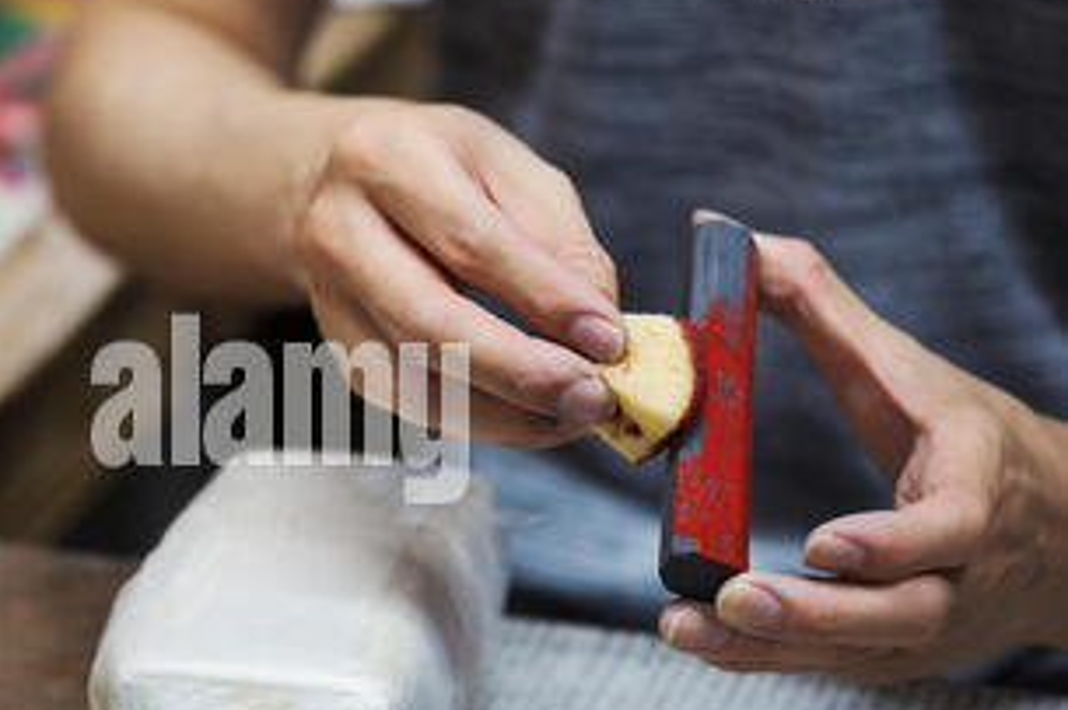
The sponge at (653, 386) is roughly 2.9 centimetres across.
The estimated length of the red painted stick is 11.6 centimetres.
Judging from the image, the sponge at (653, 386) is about 4.5 centimetres long.
